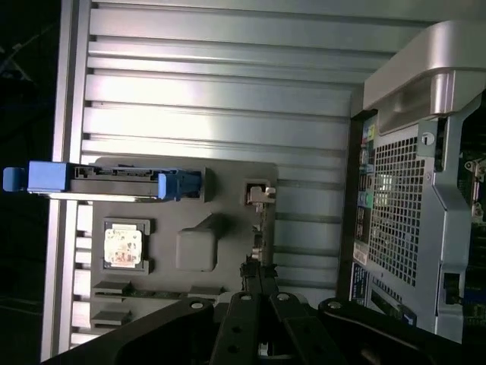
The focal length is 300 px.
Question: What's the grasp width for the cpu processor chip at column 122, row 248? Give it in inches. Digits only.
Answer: 1.7

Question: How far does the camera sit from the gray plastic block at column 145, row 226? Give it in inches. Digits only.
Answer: 13.6

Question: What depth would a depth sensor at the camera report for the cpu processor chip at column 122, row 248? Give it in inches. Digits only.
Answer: 13.5

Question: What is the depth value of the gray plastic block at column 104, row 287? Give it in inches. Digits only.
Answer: 13.4

